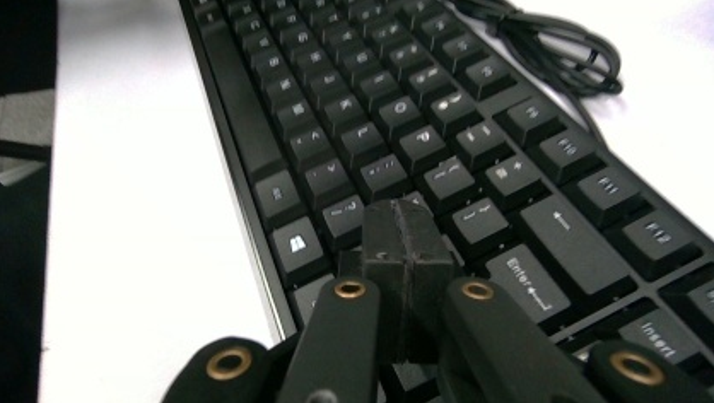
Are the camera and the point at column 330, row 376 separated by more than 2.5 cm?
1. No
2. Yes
2
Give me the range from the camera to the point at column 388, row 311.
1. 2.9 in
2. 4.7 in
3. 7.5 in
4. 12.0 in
1
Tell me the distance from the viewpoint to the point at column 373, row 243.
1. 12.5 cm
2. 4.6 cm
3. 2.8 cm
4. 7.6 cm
4
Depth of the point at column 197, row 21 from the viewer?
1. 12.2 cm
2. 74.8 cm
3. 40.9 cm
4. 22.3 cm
4
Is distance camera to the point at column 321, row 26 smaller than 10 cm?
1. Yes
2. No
2
